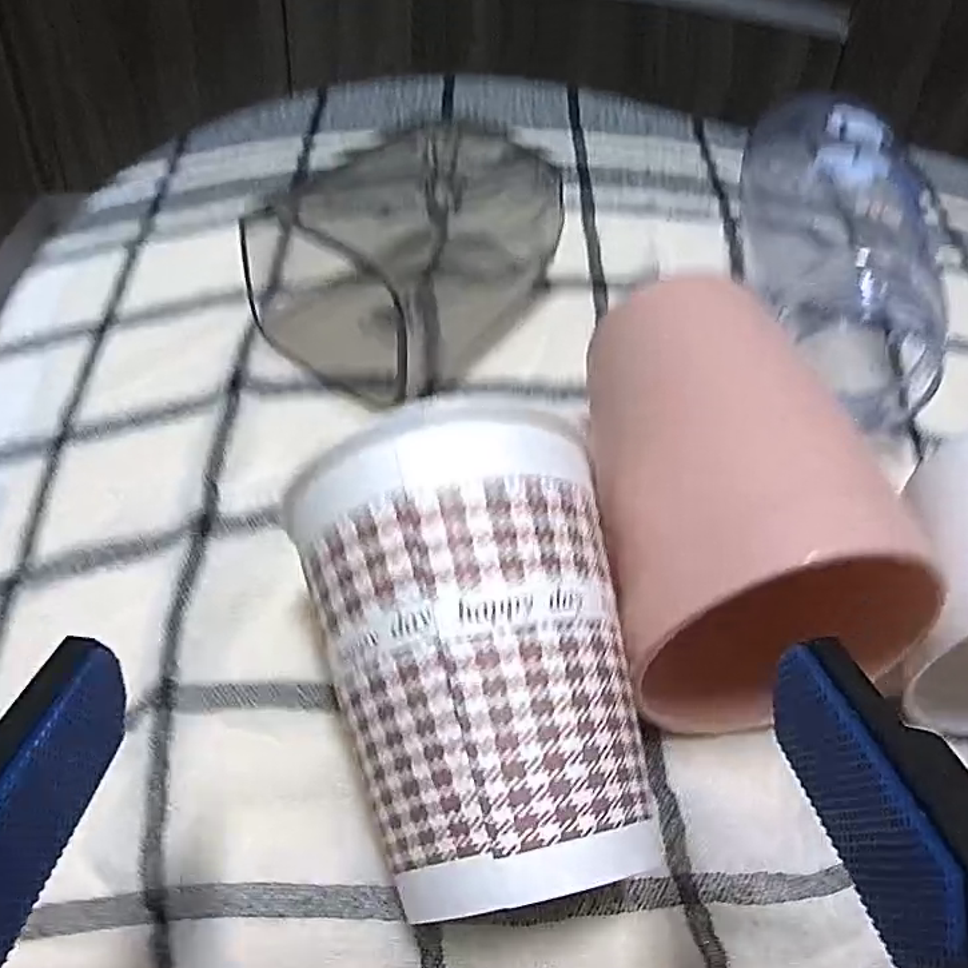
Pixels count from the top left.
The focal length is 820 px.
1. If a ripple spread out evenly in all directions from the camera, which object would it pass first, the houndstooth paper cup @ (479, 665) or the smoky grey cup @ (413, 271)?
the houndstooth paper cup
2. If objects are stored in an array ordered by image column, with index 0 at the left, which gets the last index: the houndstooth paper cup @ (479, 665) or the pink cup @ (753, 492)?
the pink cup
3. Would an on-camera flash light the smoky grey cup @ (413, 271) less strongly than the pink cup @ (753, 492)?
yes
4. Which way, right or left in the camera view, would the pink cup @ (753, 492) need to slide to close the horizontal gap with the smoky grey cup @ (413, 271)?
left
